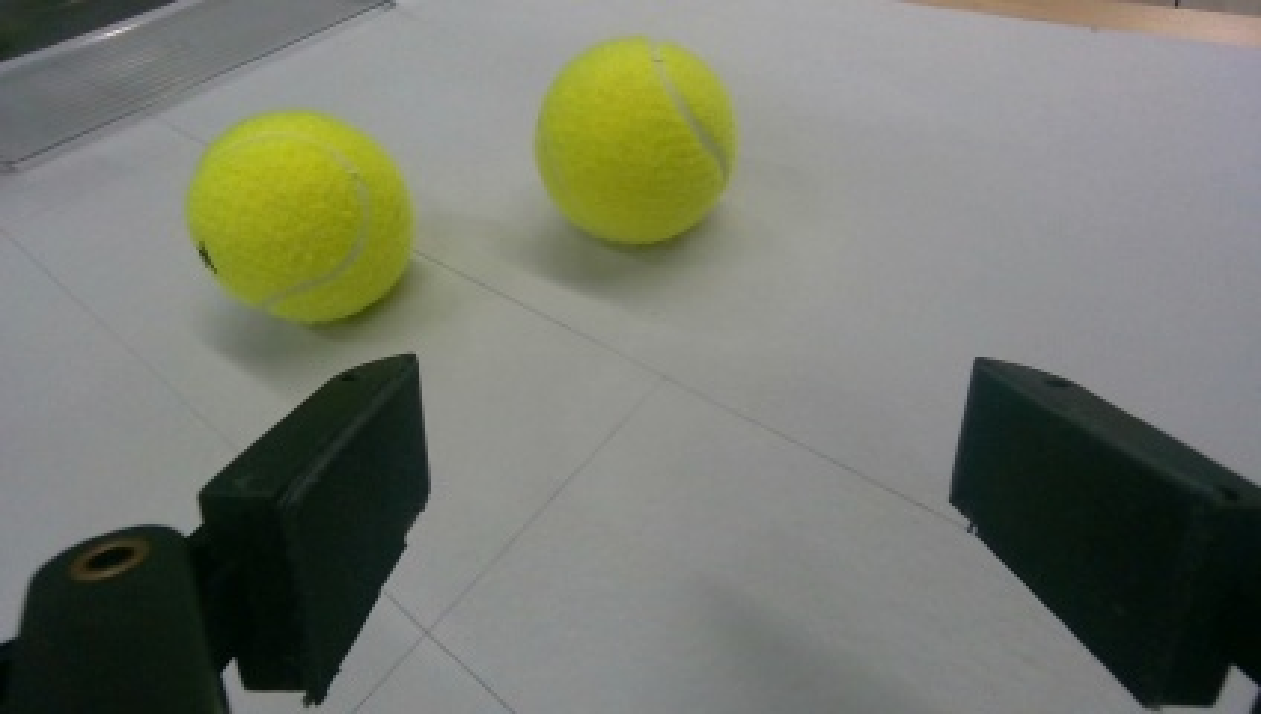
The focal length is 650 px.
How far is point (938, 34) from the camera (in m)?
0.34
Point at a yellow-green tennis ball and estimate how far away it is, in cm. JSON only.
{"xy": [298, 203], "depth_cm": 18.2}
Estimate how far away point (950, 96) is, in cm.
29.2
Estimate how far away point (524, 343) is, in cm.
20.9
